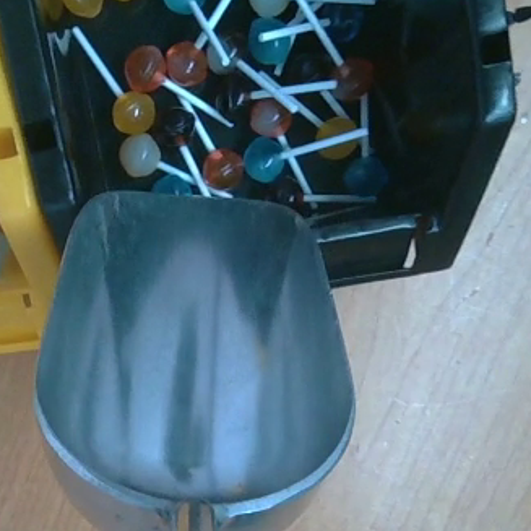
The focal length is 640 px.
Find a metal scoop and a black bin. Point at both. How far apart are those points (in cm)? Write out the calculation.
Metal scoop: pixel (194, 397), depth ≈ 11.0 cm
Black bin: pixel (436, 43), depth ≈ 16.8 cm
Gap across the image ≈ 11.2 cm
Depth gap = 16.8 - 11.0 = 5.8 cm
Total distance = √(gap across the image² + depth gap²) = √(11.2² + 5.8²) = 12.6 cm
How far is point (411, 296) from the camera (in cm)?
24.0
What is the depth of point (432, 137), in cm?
18.1
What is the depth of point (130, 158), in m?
0.214
